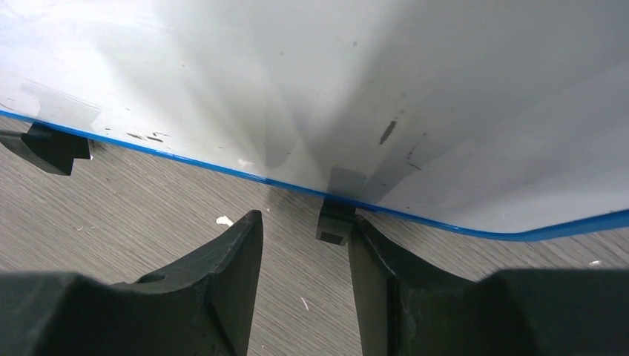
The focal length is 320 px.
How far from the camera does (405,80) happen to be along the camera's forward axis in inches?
2.54

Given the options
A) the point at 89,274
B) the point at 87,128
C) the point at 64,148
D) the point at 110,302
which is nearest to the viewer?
the point at 110,302

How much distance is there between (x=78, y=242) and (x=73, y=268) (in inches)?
1.01

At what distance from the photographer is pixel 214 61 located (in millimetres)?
72

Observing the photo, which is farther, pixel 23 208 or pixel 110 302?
pixel 23 208

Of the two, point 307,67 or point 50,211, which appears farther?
point 50,211

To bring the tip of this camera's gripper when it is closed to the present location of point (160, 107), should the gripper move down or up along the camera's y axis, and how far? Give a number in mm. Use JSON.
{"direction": "up", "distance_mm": 40}

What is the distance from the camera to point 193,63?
74 mm

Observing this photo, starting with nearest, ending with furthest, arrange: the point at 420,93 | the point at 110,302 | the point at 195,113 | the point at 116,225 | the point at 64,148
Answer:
the point at 110,302
the point at 420,93
the point at 195,113
the point at 64,148
the point at 116,225

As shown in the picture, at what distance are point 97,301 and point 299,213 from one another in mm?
121

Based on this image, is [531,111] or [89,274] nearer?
[531,111]

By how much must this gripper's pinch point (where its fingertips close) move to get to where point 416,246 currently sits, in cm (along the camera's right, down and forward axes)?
(5.3, 1.3, 0.2)

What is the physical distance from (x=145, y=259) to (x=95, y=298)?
0.590 ft

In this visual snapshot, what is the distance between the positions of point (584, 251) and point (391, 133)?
11.8 centimetres

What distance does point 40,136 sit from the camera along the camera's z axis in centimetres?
14.3

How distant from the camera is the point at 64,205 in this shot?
19.7 centimetres

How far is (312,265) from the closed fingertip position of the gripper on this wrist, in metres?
0.034

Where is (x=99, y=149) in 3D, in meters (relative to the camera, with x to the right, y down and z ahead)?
(-0.115, -0.018, 0.173)

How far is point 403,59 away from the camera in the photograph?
0.199ft

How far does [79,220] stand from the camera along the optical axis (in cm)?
19.9

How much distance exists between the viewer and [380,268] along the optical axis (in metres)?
0.083

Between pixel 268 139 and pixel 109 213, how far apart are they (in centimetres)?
14.6

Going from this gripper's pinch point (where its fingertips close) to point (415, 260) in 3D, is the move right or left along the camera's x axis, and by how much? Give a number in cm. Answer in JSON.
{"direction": "right", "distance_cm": 3.3}

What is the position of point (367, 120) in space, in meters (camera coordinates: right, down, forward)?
(0.014, -0.015, 0.077)

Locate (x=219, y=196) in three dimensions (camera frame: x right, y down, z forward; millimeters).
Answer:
(-47, 8, 166)

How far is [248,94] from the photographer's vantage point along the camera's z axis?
8.0cm

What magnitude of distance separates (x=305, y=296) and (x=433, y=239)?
0.078m
